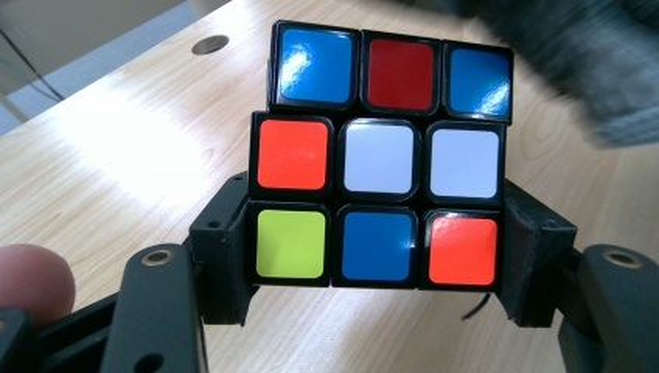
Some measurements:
Work out which of the cube @ x=381, y=159 and the point at x=544, y=331 is closer to the camera.
Answer:
cube @ x=381, y=159
Measure how far the point at x=254, y=314 and the cube @ x=381, y=159 are from each other. (in centimeters) No need to be exact. Digits only.
Answer:
14
The point at x=104, y=288 or the point at x=355, y=205, farther from camera?
Answer:
point at x=104, y=288
What is the depth value of the point at x=238, y=249? (in centimeters) No need to be exact. Digits only.
Answer:
8
From the camera, how far is the point at x=310, y=103? (in centimeters) No need to be exact. Digits only.
Answer:
8
the point at x=303, y=72 further than 4 centimetres from cam
Answer yes or no.
Answer:
yes
The point at x=254, y=314 is how far from the camera? (in centimeters) No need to be exact. Digits only.
Answer:
19
